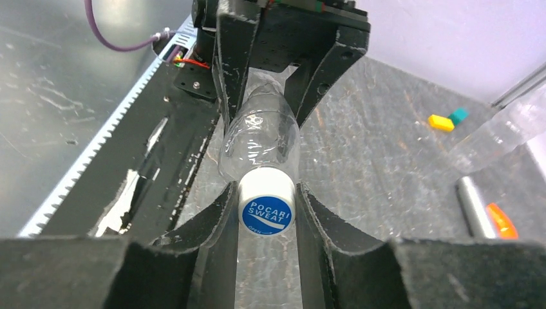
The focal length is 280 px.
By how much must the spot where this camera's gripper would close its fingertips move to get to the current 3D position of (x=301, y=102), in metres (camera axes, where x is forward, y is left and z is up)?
(0.048, -0.023, 0.055)

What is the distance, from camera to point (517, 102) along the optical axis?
1.434 ft

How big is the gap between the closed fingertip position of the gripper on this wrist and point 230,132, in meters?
0.05

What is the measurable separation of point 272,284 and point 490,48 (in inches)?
30.90

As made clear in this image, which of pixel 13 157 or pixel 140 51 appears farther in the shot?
pixel 140 51

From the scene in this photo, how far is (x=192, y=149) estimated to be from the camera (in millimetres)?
379

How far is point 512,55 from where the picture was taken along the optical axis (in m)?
0.69

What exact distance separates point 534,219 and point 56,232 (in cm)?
74.2

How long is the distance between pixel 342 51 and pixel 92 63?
15.81 inches

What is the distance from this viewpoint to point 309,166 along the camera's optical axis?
0.42 metres

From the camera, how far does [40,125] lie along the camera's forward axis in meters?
0.33

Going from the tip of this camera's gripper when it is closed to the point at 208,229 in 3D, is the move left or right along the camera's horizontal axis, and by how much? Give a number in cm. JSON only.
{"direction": "left", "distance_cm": 1.7}

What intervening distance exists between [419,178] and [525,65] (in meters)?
0.53

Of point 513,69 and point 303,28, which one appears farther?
point 513,69

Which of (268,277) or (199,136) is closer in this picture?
(268,277)

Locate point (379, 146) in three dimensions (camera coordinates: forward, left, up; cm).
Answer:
(49.9, -19.4, 1.6)

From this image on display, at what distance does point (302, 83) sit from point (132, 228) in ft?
0.78

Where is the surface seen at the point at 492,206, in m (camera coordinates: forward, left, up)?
(0.469, -0.375, -0.088)

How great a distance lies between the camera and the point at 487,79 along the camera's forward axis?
75.5 centimetres

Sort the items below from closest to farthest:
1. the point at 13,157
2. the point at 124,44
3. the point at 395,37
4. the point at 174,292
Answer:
the point at 174,292 → the point at 13,157 → the point at 124,44 → the point at 395,37

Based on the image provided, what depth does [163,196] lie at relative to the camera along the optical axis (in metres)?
0.33

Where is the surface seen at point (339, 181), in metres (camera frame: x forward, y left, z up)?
(0.424, -0.104, -0.039)

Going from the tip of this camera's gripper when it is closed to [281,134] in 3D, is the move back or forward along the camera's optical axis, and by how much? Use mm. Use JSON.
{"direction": "forward", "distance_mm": 21}

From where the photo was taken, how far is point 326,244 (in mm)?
68

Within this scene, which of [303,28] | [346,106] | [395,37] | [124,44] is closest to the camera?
[303,28]

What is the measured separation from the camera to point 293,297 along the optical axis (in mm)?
309

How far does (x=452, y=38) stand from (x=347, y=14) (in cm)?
70.0
